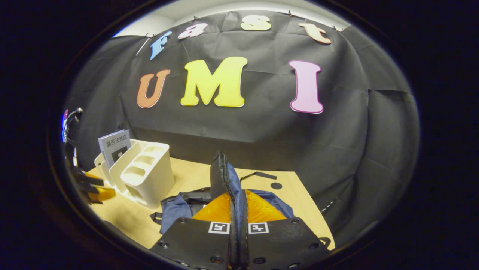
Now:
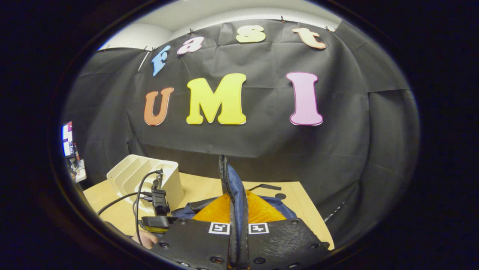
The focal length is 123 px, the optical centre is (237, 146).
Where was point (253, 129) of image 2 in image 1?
[251, 112]
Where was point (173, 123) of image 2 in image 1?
[166, 105]
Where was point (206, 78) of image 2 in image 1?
[205, 60]
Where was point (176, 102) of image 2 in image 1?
[171, 83]
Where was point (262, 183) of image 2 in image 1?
[257, 171]
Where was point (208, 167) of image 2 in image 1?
[201, 152]
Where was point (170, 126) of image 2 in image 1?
[163, 108]
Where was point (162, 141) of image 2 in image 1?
[154, 124]
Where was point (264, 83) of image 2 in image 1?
[265, 68]
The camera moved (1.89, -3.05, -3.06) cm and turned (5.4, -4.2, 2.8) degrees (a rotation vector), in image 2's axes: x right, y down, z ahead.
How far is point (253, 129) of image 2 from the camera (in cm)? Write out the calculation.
Match in image 1: (251, 112)
Lens distortion: too large to triangulate
Depth: about 56.8 cm
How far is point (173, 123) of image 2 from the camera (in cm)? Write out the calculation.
Match in image 1: (166, 105)
Lens distortion: too large to triangulate
Depth: about 67.9 cm
